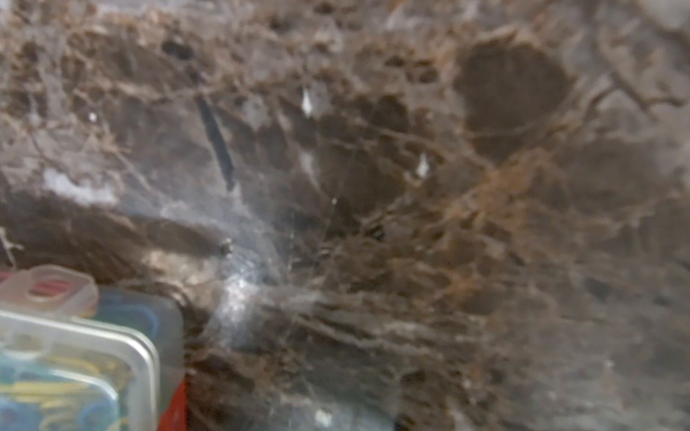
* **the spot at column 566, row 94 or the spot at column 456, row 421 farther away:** spot at column 456, row 421
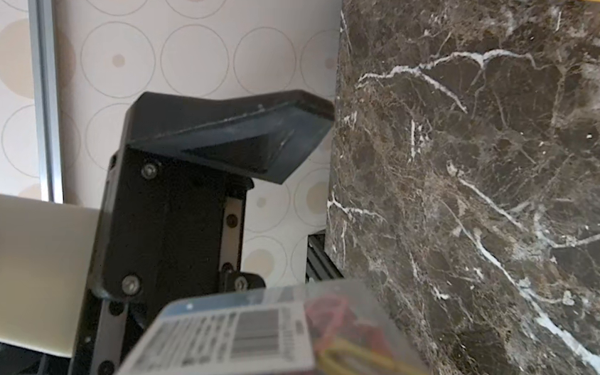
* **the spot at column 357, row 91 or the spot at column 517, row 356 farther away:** spot at column 357, row 91
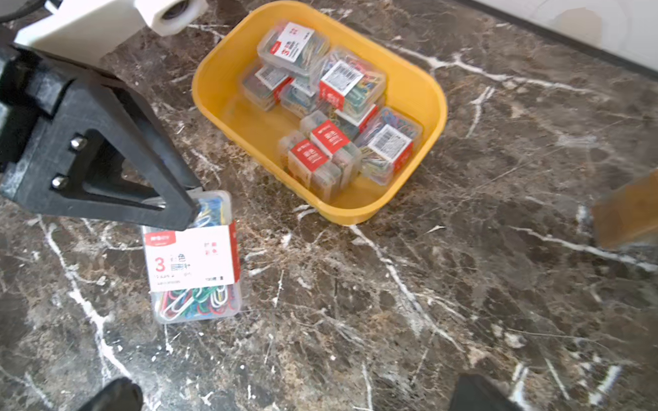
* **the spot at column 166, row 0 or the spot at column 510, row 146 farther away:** spot at column 510, row 146
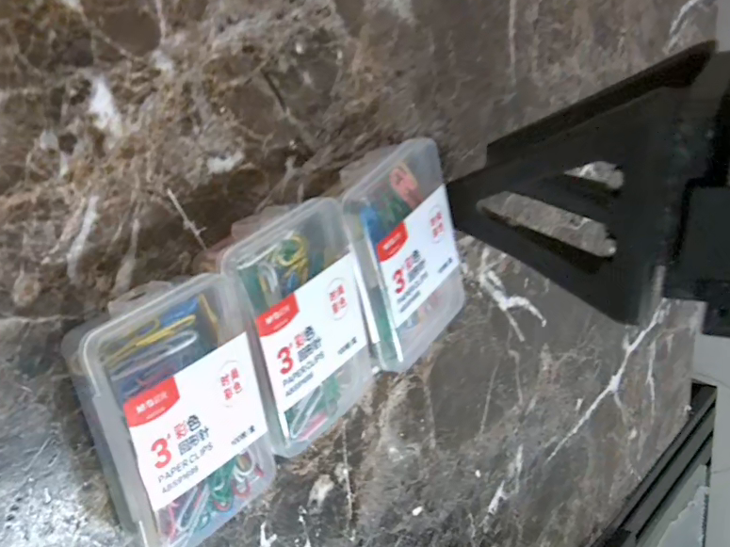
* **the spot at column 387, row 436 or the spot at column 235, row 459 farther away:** spot at column 387, row 436
